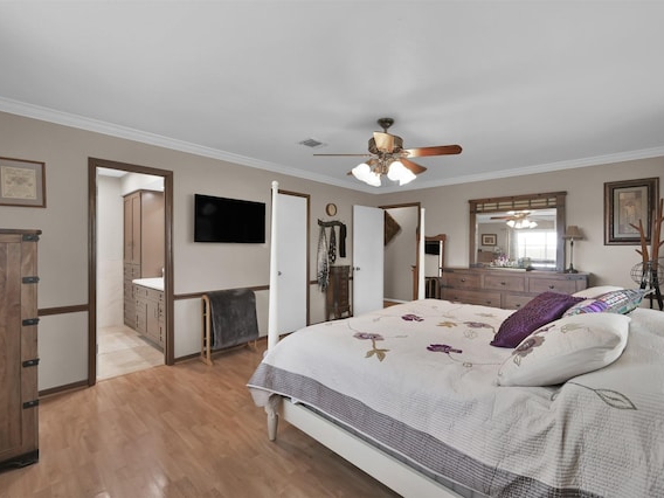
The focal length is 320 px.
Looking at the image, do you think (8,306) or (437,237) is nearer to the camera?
(8,306)

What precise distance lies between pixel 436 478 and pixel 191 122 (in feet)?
10.6

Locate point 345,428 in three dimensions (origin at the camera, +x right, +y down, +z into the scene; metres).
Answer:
(0.08, 0.97, 1.73)

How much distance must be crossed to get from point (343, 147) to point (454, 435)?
3080mm

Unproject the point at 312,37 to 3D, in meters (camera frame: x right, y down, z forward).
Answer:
(-0.10, -1.15, 1.76)

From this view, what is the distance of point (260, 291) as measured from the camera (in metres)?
4.40

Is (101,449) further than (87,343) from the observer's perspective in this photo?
No

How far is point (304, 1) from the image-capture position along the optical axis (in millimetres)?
1505

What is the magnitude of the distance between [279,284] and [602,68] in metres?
3.92

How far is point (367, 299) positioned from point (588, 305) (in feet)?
13.8

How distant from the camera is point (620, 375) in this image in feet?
3.49

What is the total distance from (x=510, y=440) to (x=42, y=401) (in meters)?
3.52

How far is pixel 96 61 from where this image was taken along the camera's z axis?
204 centimetres

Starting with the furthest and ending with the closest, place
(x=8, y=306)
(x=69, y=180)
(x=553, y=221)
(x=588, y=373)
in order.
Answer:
(x=553, y=221) → (x=69, y=180) → (x=8, y=306) → (x=588, y=373)

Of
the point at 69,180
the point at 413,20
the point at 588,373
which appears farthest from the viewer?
the point at 69,180

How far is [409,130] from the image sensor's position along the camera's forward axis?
3.06 metres

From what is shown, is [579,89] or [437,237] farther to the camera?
[437,237]

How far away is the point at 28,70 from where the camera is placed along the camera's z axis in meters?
2.18

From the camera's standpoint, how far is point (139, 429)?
2.33m

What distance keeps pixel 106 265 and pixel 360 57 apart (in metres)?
5.04

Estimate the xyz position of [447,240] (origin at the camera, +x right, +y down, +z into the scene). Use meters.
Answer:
(1.93, -0.15, 5.29)

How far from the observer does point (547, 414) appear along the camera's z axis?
1078 mm

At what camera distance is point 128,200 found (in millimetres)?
5121
